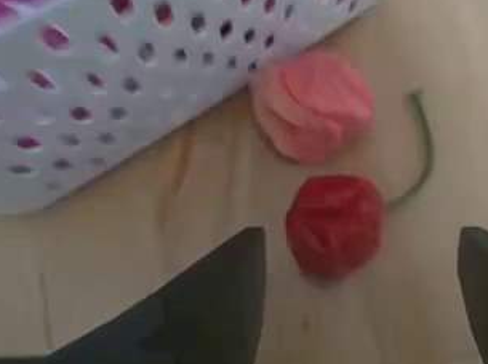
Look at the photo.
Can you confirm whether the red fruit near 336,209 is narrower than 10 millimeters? no
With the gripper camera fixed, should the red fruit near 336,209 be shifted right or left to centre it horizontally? left
